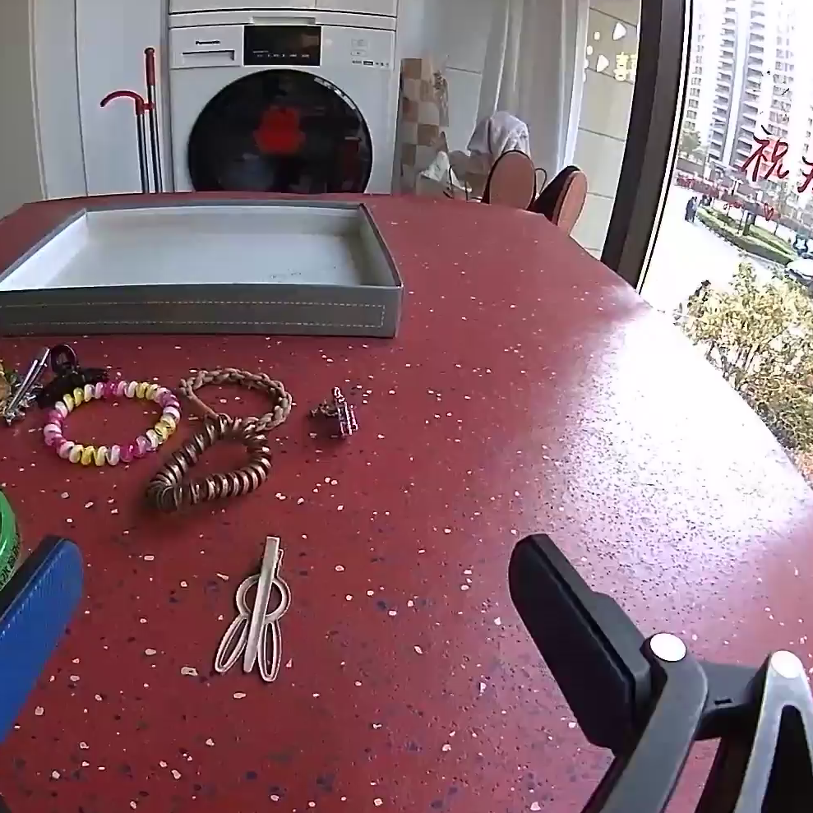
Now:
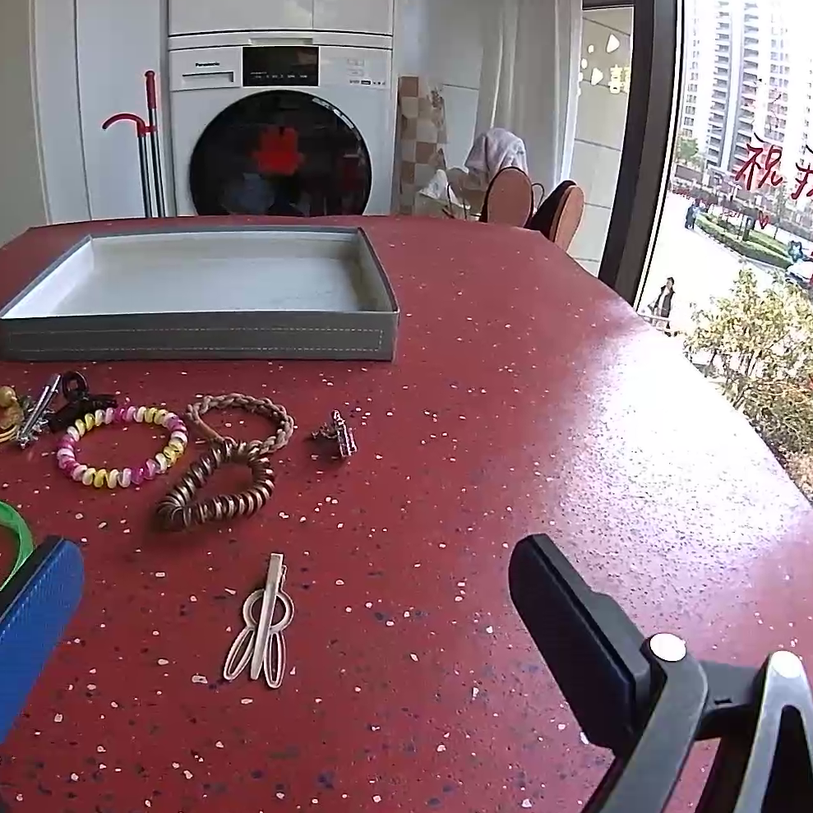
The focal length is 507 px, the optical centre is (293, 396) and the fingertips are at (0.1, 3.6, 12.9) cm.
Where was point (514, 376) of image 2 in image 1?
[520, 358]
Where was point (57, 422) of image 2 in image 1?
[44, 397]
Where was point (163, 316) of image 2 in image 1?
[158, 289]
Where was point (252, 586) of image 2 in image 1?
[246, 572]
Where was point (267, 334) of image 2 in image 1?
[265, 308]
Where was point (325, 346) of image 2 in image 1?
[325, 321]
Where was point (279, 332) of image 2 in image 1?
[279, 306]
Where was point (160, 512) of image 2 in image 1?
[150, 492]
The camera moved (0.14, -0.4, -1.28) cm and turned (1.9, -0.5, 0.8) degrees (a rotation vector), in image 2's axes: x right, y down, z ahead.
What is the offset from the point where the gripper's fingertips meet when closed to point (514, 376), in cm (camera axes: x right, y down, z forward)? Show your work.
Match in image 1: (520, 358)
Lens distortion: too large to triangulate
Depth ≈ 32.9 cm
Right of the camera ≈ 15.4 cm
Down from the camera ≈ -1.4 cm
From the fingertips = (right, down, depth) − fingertips = (15.4, -1.4, 32.9) − (0.1, 3.6, 12.9) = (15.3, -5.0, 20.0) cm
Between the fingers? no
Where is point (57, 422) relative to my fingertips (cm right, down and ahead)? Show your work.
Match in image 1: (44, 397)
Lens distortion: too large to triangulate
Depth ≈ 27.4 cm
Right of the camera ≈ -13.9 cm
Down from the camera ≈ 1.5 cm
From the fingertips = (right, down, depth) − fingertips = (-13.9, 1.5, 27.4) − (0.1, 3.6, 12.9) = (-14.0, -2.1, 14.5) cm
Between the fingers? no
